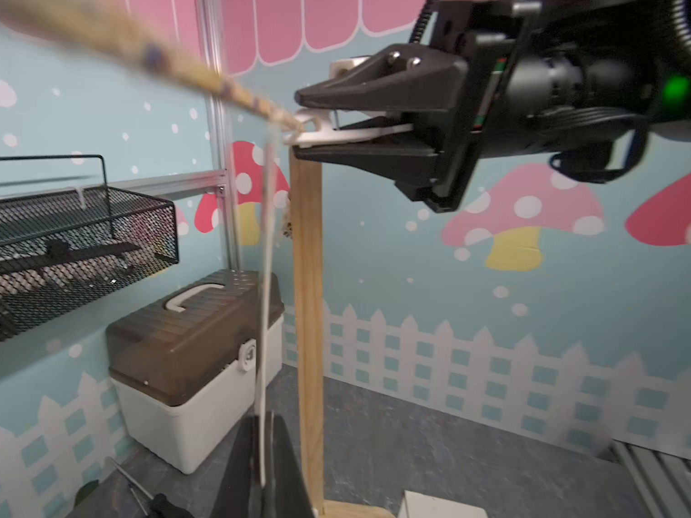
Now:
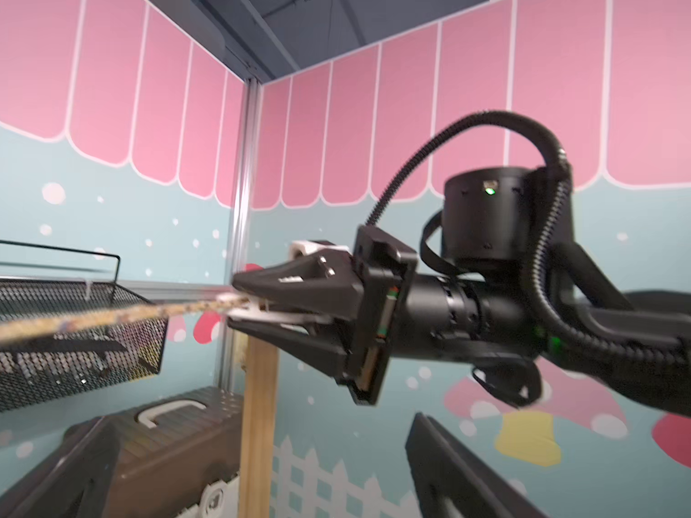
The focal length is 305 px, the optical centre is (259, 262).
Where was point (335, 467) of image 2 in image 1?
[344, 311]
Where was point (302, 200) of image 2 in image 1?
[284, 53]
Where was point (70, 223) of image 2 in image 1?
[34, 127]
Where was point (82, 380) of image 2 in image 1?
[112, 280]
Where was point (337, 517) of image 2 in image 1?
[349, 347]
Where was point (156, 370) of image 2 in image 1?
[175, 260]
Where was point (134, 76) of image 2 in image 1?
out of view
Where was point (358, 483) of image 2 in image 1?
[365, 318]
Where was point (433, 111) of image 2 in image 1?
out of view
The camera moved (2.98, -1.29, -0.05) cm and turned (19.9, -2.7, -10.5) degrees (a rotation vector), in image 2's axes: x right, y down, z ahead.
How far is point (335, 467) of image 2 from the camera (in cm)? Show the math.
In image 1: (344, 311)
Lens distortion: small, but non-square pixels can throw off triangulation
Depth by eye ≈ 58.4 cm
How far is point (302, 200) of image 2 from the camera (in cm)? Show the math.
In image 1: (284, 53)
Lens distortion: small, but non-square pixels can throw off triangulation
Depth by eye ≈ 68.0 cm
